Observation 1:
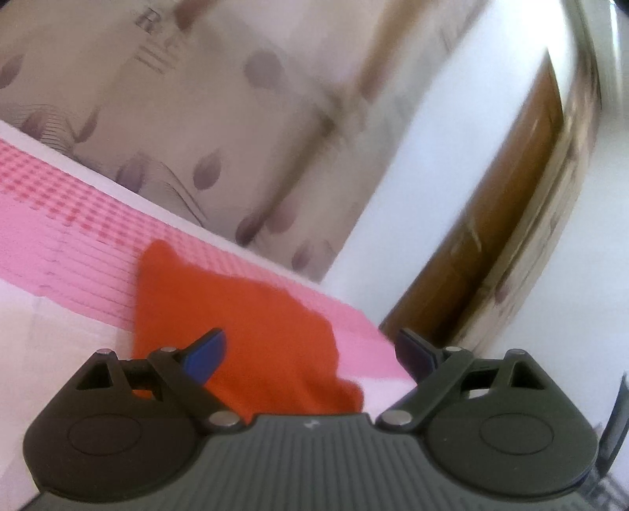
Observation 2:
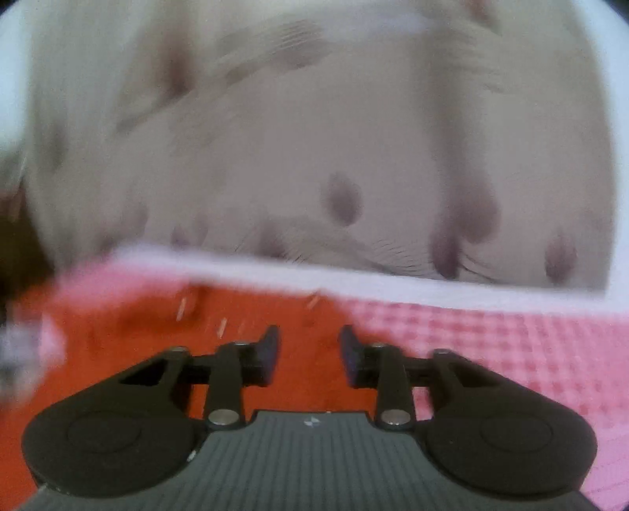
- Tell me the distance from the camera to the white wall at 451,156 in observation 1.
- Somewhere near 78.0 centimeters.
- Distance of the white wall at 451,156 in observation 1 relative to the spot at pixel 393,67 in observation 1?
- The distance is about 35.7 centimeters.
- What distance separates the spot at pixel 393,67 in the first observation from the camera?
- Close to 54.5 centimeters.
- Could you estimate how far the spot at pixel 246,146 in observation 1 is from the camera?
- That's 55.1 centimeters.
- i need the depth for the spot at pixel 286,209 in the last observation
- About 42.4 centimeters.
